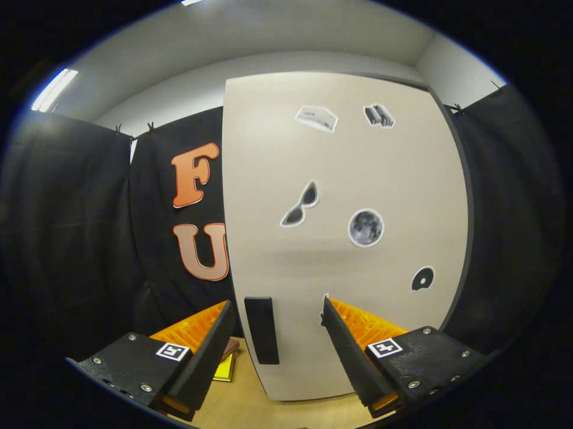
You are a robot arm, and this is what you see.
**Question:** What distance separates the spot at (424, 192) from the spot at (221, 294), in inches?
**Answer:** About 31.5 inches, straight-line.

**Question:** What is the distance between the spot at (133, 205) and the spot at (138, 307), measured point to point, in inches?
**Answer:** 23.3 inches or so.

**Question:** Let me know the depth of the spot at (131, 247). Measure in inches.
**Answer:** Around 28.3 inches.

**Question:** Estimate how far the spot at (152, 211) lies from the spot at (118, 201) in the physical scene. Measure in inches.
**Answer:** That's roughly 8.5 inches.

